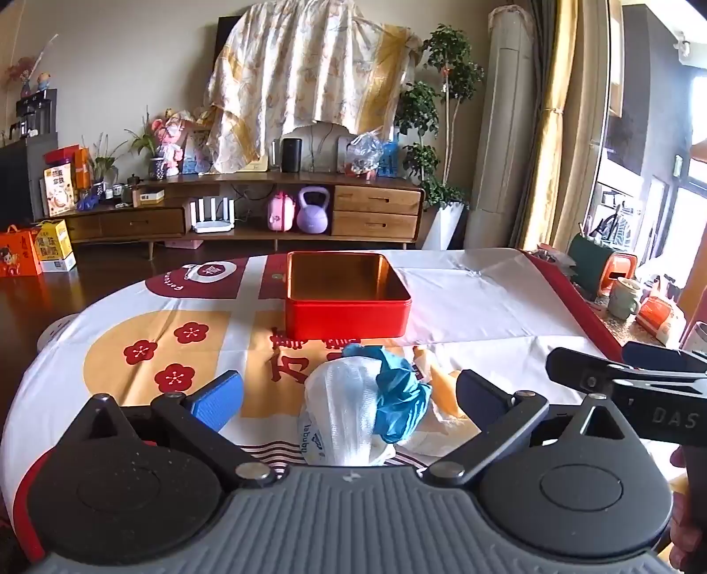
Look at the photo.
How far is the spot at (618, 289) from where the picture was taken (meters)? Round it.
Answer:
approx. 0.61 m
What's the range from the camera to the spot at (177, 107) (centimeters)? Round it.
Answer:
approx. 161 cm
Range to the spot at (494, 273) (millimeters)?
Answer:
approx. 729 mm
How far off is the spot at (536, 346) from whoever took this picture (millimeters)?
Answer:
approx. 482 mm
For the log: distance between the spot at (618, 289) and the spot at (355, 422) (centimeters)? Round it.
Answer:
approx. 74 cm
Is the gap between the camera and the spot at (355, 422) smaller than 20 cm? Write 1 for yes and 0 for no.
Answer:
0
